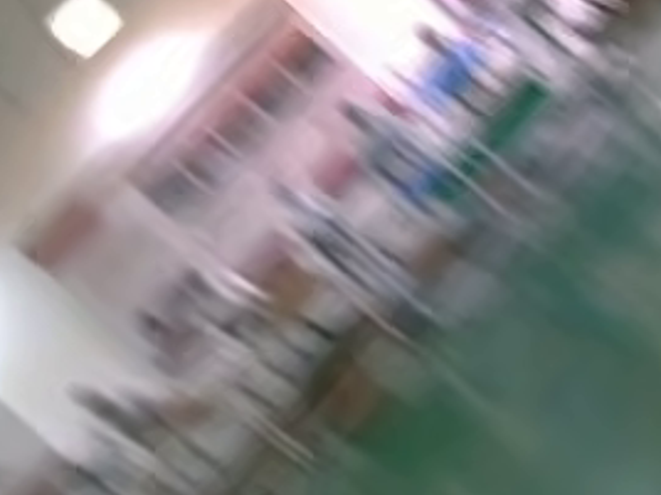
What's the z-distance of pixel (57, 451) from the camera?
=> Roughly 755.7cm
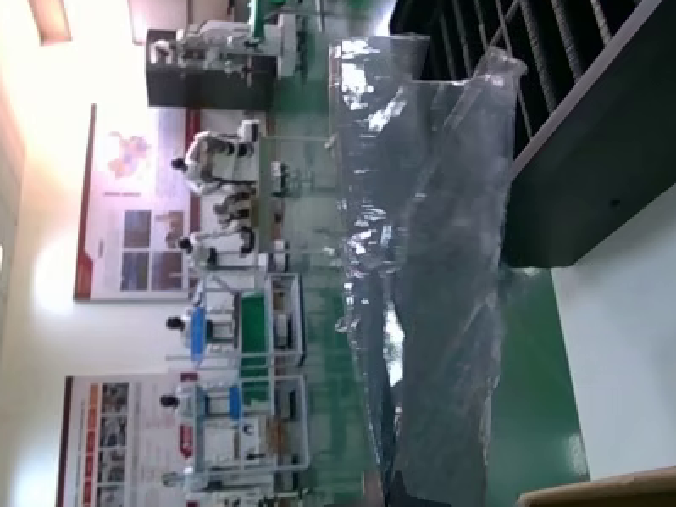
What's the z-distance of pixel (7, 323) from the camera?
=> Roughly 742.9cm
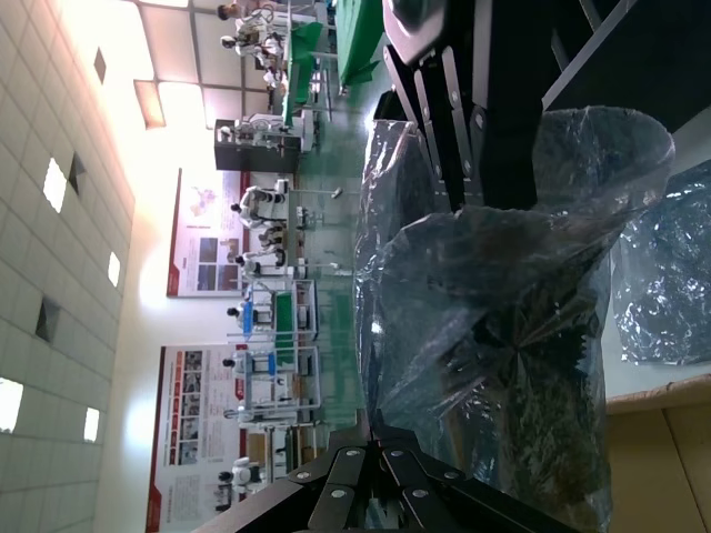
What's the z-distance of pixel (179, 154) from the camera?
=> Roughly 816.9cm
